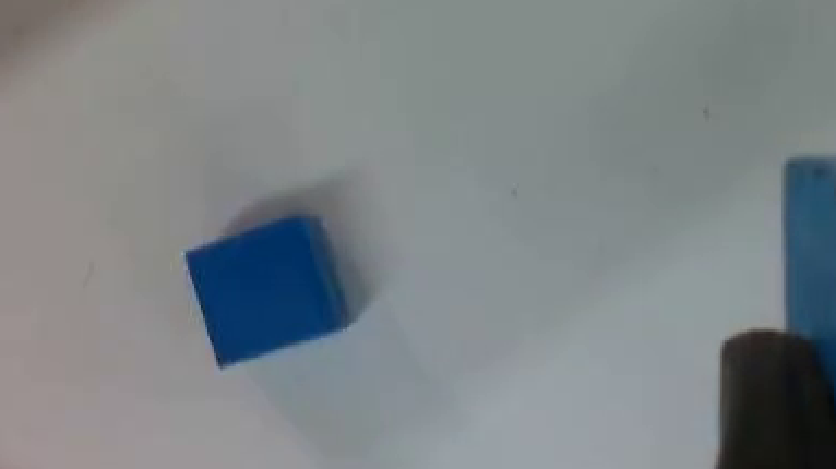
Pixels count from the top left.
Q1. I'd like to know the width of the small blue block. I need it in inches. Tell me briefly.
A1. Roughly 1.3 inches.

